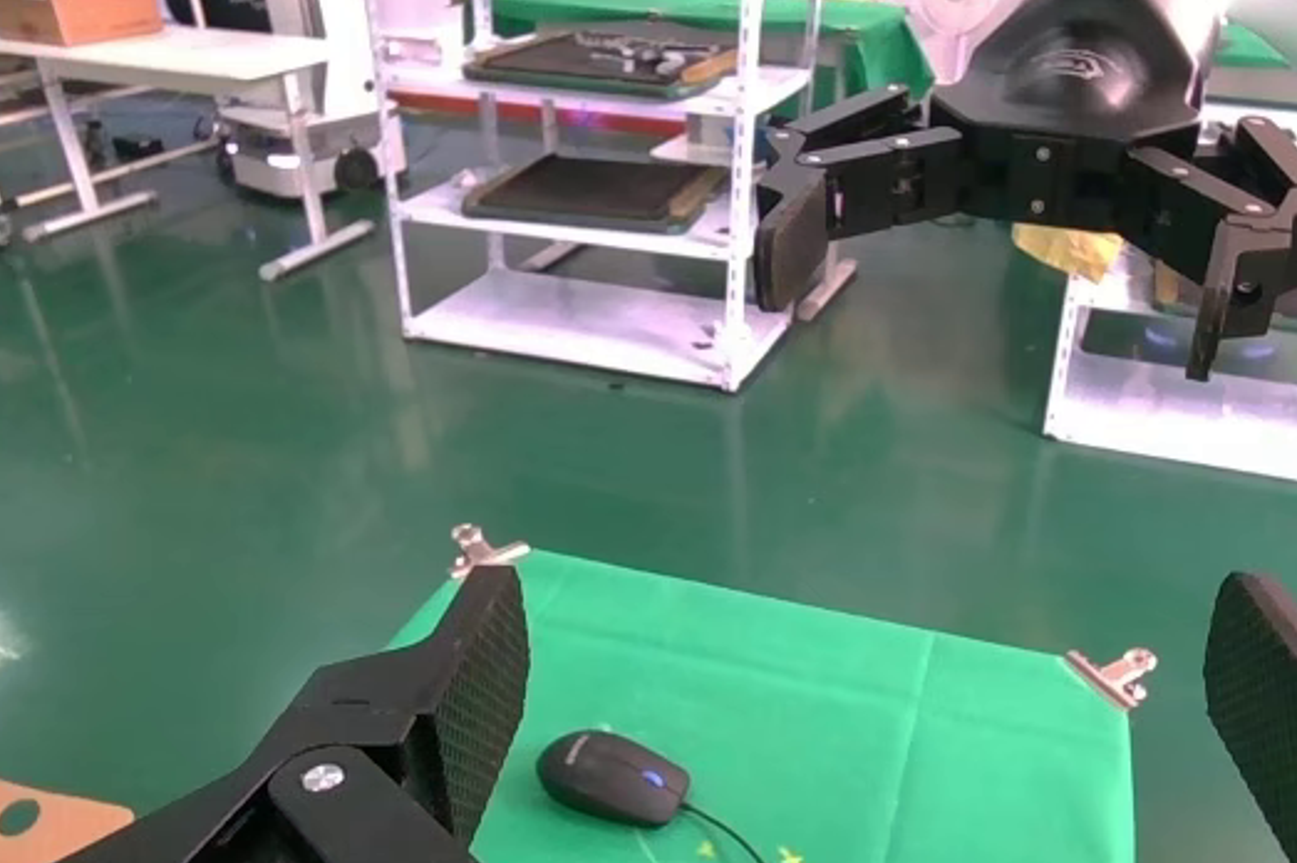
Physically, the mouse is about 4 inches in length.
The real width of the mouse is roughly 2 inches.
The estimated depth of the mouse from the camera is 28 inches.
